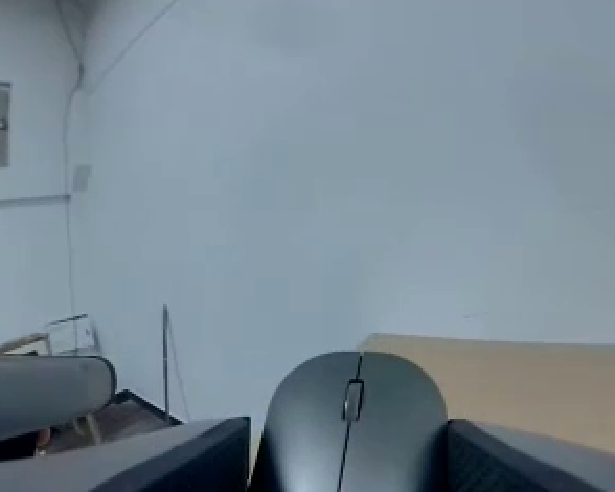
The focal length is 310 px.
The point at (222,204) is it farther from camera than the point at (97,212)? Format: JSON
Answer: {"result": false}
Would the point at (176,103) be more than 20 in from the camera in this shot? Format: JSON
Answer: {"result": true}
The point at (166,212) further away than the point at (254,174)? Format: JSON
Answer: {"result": true}
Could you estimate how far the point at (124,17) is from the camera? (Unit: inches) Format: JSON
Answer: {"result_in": 55.3}
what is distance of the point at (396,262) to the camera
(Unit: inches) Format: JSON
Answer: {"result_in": 28.5}
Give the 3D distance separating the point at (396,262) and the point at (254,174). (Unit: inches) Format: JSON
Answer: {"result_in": 20.0}
